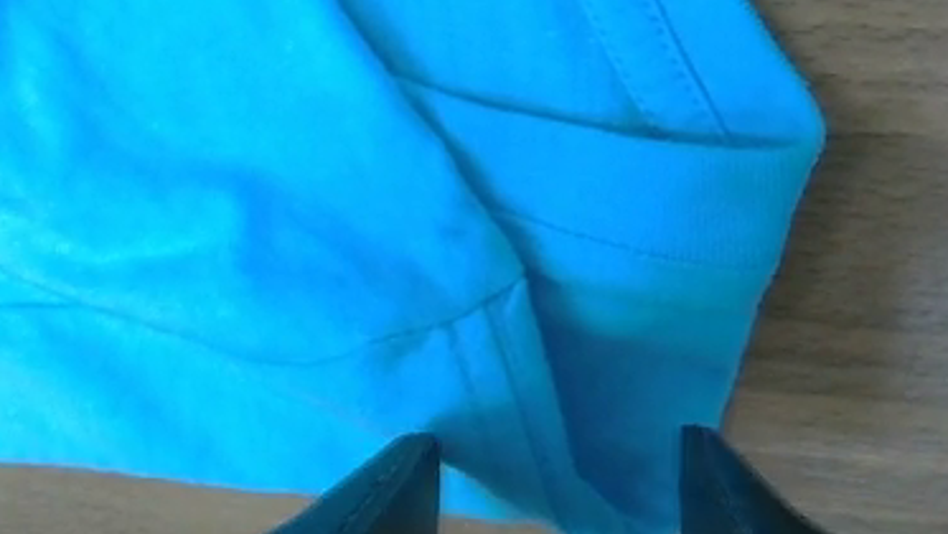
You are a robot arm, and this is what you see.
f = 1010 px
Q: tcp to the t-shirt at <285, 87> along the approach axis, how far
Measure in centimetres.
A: ~4.5 cm
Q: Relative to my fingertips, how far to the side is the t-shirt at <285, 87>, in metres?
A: left: 0.041 m
